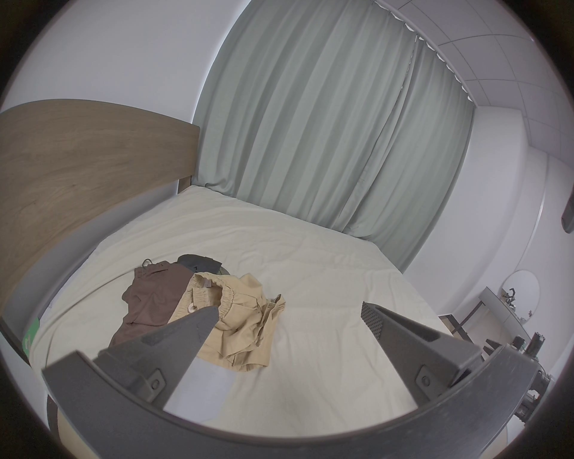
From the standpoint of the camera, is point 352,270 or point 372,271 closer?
point 352,270

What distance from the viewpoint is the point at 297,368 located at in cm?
33.1

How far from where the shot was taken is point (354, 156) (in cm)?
122.4

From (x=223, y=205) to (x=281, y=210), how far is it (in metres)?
0.543

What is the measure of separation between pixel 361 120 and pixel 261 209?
1160 millimetres

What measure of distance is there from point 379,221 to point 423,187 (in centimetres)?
69.3

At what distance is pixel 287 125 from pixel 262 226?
801 millimetres

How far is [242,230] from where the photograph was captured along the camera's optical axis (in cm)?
84.1

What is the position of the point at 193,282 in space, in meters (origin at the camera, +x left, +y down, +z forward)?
(0.257, 0.145, 0.376)

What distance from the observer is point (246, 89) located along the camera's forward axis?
2.867 ft

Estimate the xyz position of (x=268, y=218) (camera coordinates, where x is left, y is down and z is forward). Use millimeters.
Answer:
(138, -87, 1138)

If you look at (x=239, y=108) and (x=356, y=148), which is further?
(x=356, y=148)

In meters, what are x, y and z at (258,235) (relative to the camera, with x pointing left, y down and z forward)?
(0.161, 0.033, 0.865)

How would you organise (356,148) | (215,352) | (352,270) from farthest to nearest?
(356,148), (352,270), (215,352)

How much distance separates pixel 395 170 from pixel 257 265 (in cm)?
153.1

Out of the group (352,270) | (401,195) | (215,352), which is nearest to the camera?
(215,352)

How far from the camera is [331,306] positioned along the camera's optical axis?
1.904ft

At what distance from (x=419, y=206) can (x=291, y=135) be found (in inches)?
64.71

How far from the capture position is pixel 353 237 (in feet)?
5.106

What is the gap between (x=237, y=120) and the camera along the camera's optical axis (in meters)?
0.980

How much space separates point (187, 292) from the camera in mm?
336

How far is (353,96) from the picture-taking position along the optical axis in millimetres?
966

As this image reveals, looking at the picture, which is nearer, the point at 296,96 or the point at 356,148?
the point at 296,96
